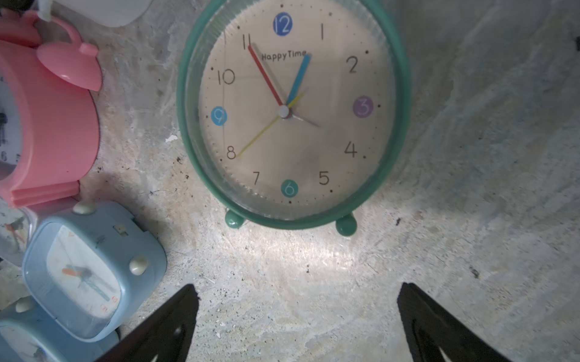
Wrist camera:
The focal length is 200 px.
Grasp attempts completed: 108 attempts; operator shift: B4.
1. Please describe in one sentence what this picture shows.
The picture shows a round green-rimmed clock lying on a mottled grey surface, with pink and light blue clocks along the left side and two dark gripper fingers at the bottom edge.
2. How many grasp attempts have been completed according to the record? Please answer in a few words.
108 attempts
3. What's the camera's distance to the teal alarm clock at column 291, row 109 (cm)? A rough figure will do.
12
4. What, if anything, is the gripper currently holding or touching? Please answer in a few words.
Nothing; the gripper is empty.
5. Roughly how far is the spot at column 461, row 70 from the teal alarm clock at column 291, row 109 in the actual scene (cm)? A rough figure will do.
11
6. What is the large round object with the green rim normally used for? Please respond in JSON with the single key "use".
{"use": "telling the time"}
